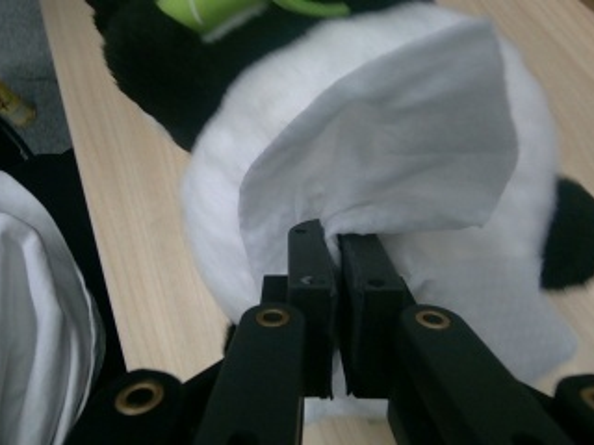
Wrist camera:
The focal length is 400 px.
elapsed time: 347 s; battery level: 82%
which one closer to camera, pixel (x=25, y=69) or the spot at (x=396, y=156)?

The spot at (x=396, y=156)

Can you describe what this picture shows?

A black robotic gripper pinches a thin white sheet above a fluffy black-and-white object with a bit of green, on a pale wooden surface.

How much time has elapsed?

The elapsed time is 347 seconds.

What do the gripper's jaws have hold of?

A thin white cloth or tissue

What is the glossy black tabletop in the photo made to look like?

It isn't black; it's light wood-look.

